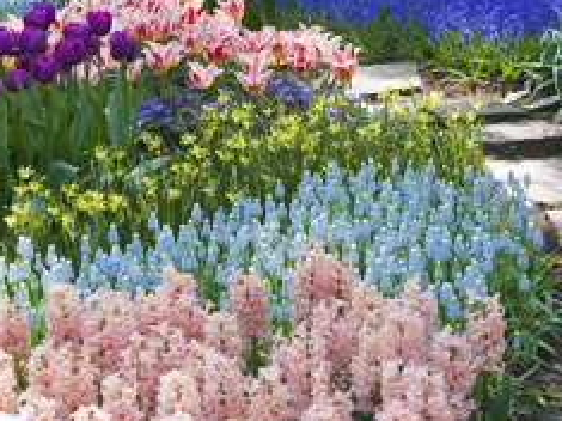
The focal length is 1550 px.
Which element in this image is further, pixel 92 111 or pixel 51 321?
pixel 92 111

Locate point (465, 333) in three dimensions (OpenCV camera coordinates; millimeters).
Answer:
(393, 263, 3286)

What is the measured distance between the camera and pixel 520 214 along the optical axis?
435cm

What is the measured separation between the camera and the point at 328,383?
2.93 meters

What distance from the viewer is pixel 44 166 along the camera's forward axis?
4.86m

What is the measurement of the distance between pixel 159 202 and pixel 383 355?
5.93 feet

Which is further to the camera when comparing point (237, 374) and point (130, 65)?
point (130, 65)

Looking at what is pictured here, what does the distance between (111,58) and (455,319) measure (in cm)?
231

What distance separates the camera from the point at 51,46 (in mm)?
5404

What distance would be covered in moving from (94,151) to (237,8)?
1.42 meters

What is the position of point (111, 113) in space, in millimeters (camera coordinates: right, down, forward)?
(-543, -309, 5050)

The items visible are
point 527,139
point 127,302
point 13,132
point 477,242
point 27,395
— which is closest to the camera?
point 27,395

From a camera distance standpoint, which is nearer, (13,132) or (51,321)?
(51,321)

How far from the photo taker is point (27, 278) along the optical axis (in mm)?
3569

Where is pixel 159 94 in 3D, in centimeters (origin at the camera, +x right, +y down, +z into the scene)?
(-45, -43, 580)

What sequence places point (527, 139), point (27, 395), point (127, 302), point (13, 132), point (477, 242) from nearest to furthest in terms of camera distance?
point (27, 395), point (127, 302), point (477, 242), point (13, 132), point (527, 139)

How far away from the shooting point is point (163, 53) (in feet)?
18.4

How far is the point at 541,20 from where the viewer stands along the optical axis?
7.05 m

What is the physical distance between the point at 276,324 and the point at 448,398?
695 millimetres

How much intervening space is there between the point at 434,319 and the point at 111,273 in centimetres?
95

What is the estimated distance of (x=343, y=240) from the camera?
3865 millimetres

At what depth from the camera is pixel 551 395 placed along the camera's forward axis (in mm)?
3737

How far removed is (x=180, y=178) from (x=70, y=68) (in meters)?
0.75
